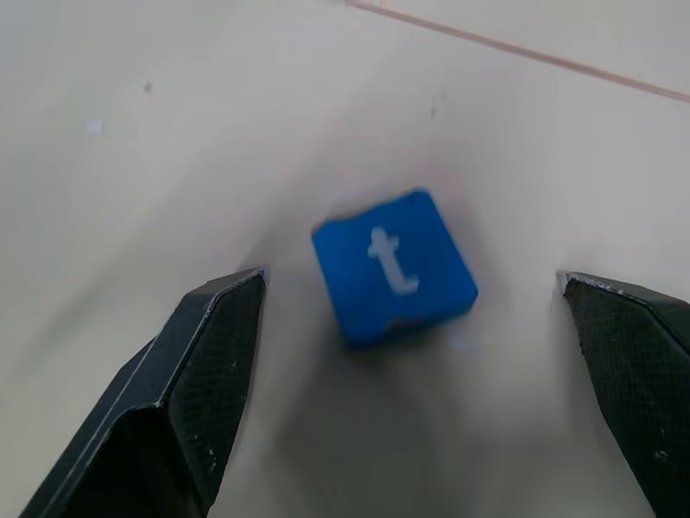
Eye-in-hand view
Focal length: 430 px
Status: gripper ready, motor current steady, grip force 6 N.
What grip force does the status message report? The status message reports a grip force of 6 N.
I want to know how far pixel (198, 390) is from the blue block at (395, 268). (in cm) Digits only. 4.8
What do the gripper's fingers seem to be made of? They seem to be made of plastic.
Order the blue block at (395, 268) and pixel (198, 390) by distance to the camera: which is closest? pixel (198, 390)
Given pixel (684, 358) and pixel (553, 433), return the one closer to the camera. pixel (684, 358)
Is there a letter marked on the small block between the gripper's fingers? Yes, there is a letter on the block.
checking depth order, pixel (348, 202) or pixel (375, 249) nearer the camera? pixel (375, 249)
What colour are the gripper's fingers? Black
